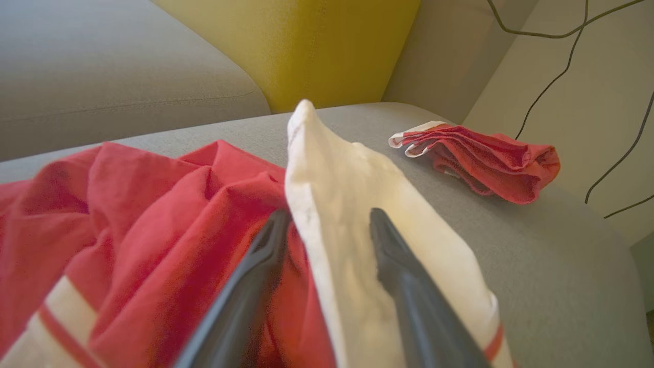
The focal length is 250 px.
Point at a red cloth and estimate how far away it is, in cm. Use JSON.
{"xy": [507, 167], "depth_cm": 24.7}
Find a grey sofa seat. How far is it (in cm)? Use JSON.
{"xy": [553, 254], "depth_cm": 24.9}
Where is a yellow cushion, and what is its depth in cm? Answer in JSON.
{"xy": [317, 47], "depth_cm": 47.0}
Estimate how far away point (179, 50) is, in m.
0.568
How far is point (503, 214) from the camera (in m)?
0.280
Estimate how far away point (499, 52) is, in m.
0.608
